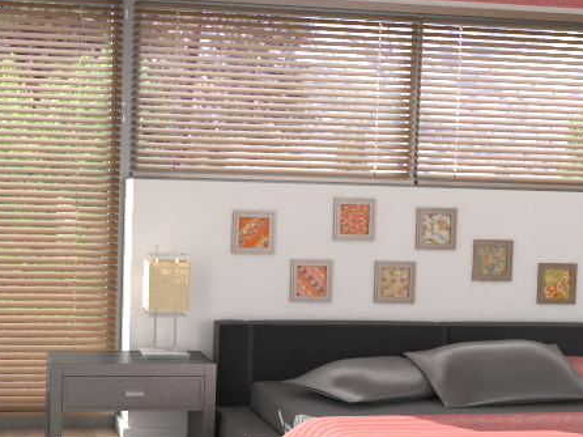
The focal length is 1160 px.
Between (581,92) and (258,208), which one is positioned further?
(581,92)

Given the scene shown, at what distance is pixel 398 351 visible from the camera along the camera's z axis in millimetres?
5373

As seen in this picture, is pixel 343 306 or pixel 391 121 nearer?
pixel 343 306

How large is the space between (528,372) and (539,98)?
1.70 m

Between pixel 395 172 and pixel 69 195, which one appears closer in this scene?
pixel 69 195

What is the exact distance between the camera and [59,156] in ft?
17.8

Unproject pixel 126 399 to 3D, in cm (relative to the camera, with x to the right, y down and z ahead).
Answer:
(-69, 76, 481)

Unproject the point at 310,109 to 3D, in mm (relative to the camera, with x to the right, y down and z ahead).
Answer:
(89, -531, 5713)

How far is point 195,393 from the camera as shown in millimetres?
4884

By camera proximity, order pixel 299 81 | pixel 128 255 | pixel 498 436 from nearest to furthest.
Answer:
pixel 498 436, pixel 128 255, pixel 299 81

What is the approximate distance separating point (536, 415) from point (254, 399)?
130cm

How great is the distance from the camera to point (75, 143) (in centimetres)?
543

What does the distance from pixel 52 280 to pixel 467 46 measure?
2.39m

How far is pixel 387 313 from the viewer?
18.2ft

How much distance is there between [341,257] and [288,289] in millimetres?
300

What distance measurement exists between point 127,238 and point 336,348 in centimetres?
110

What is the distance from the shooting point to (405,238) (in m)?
5.57

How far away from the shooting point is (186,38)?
18.4 ft

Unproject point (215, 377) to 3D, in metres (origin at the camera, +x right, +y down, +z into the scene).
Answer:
(-0.33, 0.68, 4.90)

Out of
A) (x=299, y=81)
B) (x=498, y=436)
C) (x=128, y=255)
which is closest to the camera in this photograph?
(x=498, y=436)

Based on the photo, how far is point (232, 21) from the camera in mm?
5625

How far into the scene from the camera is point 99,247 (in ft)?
17.9

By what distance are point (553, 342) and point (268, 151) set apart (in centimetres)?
163
